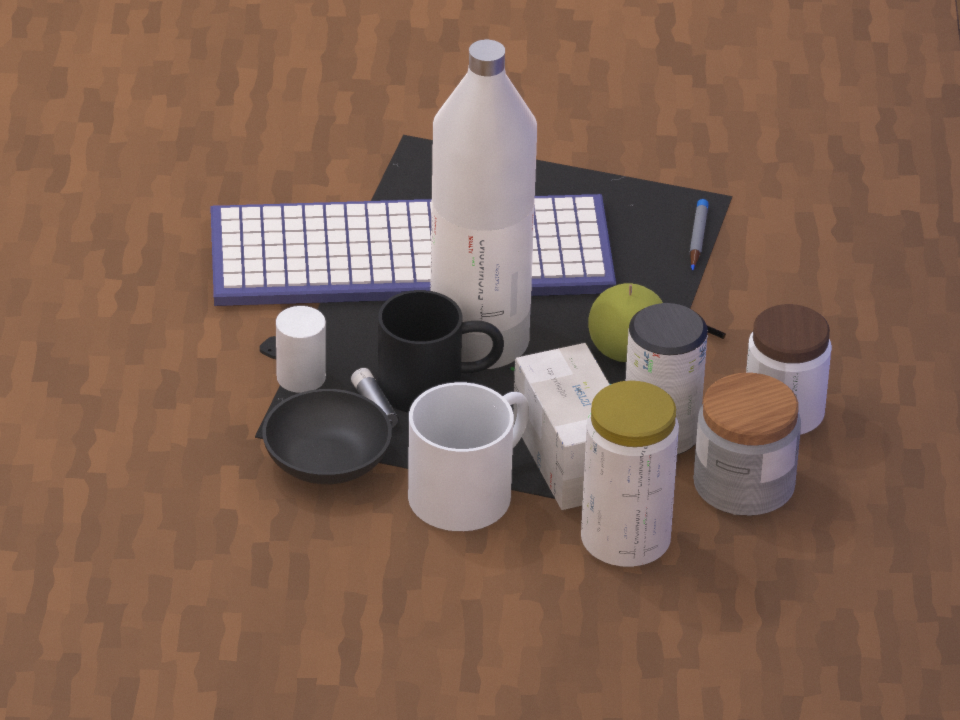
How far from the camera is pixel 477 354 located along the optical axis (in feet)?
11.086

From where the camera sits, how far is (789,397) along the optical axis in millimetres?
3229

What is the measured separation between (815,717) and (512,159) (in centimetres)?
53.7

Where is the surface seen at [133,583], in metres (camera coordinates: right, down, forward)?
(-0.283, 0.183, 3.180)

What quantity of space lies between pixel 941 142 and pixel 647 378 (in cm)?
54.6

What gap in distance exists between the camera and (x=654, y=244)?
138.88 inches

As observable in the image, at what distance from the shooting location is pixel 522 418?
3273 millimetres

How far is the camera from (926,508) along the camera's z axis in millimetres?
3268

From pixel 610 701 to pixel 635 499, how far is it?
17.1cm

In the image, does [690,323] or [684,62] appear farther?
[684,62]

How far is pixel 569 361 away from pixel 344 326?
0.797 ft

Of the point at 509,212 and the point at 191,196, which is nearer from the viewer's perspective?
the point at 509,212

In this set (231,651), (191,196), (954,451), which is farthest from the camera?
(191,196)

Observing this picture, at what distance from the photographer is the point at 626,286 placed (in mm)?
3382

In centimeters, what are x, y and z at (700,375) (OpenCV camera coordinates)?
(18.5, 1.3, 326.5)

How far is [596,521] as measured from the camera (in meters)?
3.181

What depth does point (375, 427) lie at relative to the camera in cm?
330.3
